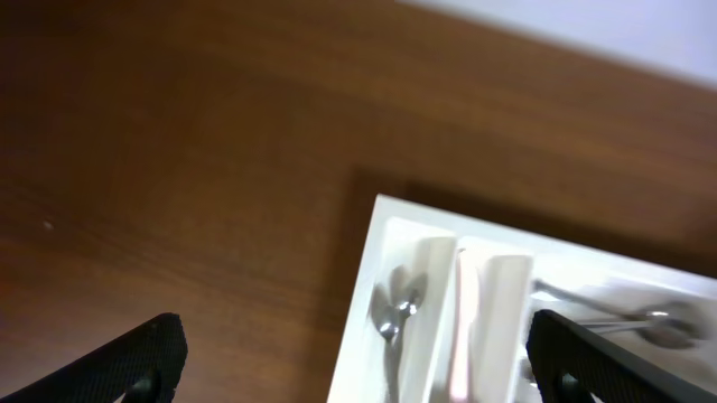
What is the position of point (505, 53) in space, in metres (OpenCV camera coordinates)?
(0.182, -0.187, 0.453)

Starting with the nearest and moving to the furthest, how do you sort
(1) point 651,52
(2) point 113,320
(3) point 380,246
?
1. (3) point 380,246
2. (2) point 113,320
3. (1) point 651,52

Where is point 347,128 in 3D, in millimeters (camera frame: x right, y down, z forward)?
(-15, -88, 433)

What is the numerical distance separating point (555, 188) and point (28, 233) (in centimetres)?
60.7

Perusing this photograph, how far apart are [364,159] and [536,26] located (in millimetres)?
277

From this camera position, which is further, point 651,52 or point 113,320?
point 651,52

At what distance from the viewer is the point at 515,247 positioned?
0.370 meters

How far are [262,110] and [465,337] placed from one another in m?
0.350

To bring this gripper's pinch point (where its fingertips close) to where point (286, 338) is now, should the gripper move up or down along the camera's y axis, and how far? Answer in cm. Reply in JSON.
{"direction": "down", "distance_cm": 11.6}

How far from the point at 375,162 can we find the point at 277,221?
5.21 inches

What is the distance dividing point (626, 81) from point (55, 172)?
69.8 cm

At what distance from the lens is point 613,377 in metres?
0.065

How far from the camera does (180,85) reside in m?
0.432

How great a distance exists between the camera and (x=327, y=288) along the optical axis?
0.407 m

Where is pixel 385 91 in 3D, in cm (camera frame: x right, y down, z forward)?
(3.1, -13.5, 44.1)

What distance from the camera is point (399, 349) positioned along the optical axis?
0.399 m

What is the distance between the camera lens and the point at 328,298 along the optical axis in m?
0.405

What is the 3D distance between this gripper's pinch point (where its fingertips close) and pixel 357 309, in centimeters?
27.4

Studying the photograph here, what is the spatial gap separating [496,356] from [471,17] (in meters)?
0.405

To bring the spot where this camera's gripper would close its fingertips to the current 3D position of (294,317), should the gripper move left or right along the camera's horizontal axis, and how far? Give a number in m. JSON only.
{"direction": "left", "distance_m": 0.072}

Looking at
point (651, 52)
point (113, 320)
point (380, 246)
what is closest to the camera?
point (380, 246)

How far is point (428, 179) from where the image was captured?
428 mm

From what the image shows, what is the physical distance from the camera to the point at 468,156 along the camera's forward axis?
1.423ft

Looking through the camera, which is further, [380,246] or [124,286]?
[124,286]

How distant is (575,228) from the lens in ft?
1.397

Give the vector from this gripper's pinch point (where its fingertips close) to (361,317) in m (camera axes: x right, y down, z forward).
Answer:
(0.002, 0.080, 0.263)

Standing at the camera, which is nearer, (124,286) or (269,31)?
(124,286)
